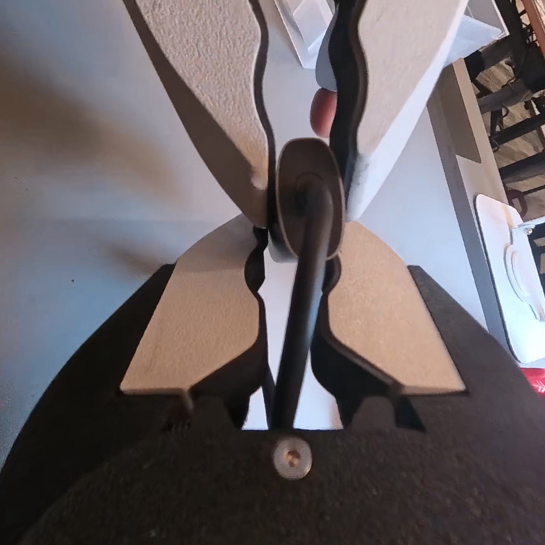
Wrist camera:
What's the depth of the point at (237, 234) in this frame? Answer in cm. Relative to the camera, the point at (237, 234) sits at a depth of 10.8 centimeters.
what is distance of the point at (372, 326) to the camera
Answer in cm. The estimated depth of the point at (372, 326) from the camera is 7.6 centimeters.
What distance is the point at (139, 257) from the camera at? Answer in cm. The estimated depth of the point at (139, 257) from the camera is 17.4 centimeters.
Distance from camera to the point at (377, 287): does it exceed 4 centimeters? Reply YES or NO. YES.
